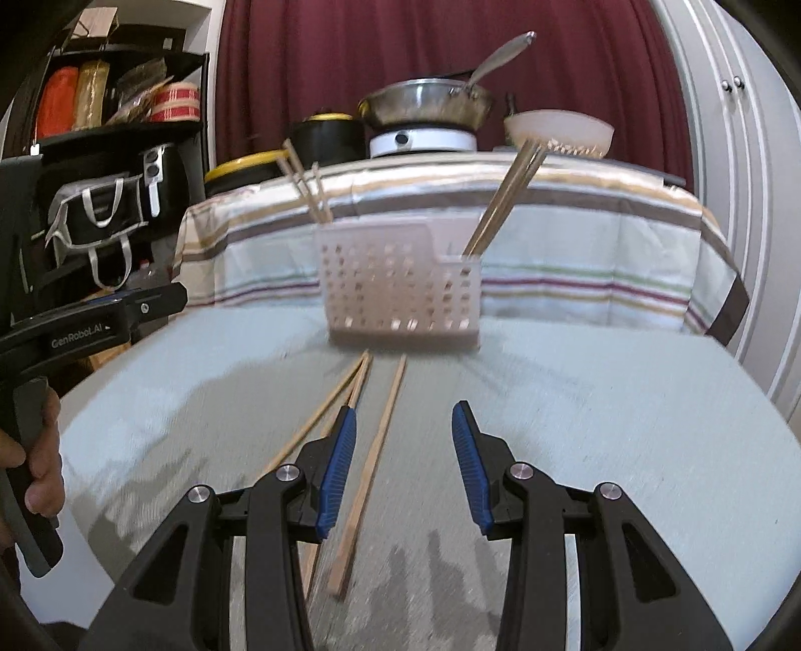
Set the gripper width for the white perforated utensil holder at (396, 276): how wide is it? 7.1 inches
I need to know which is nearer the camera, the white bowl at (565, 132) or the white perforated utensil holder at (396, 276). the white perforated utensil holder
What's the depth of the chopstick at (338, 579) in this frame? 5.0 inches
